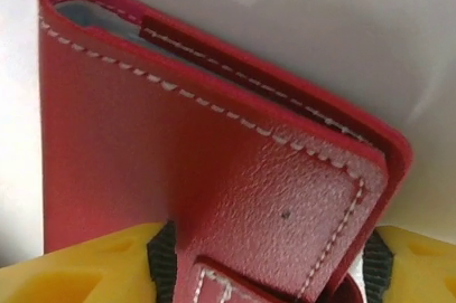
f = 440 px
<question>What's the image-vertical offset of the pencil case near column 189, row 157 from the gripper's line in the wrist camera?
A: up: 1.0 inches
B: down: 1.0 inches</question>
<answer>A</answer>
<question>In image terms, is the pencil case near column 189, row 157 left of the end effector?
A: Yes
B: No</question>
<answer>A</answer>
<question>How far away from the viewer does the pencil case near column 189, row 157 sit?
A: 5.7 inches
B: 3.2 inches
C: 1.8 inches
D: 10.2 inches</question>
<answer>B</answer>
